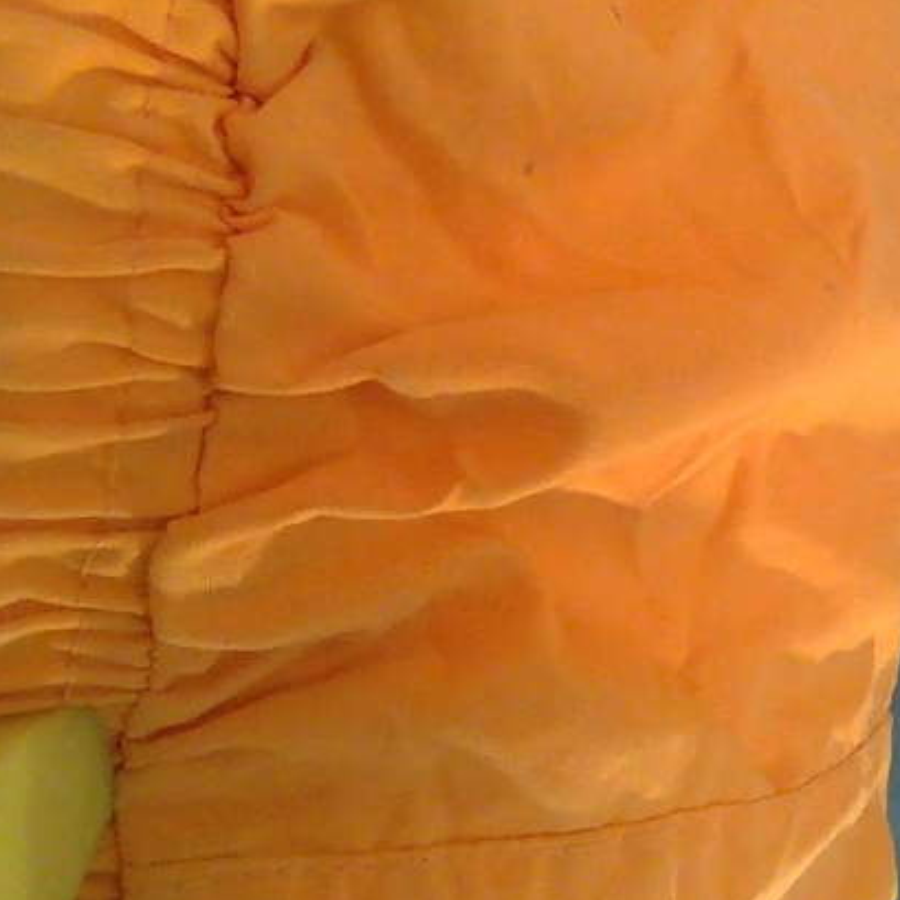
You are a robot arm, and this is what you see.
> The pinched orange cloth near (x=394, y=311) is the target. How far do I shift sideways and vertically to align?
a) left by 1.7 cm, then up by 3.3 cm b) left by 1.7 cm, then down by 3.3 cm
a)
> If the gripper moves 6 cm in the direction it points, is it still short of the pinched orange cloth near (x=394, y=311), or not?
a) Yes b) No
b)
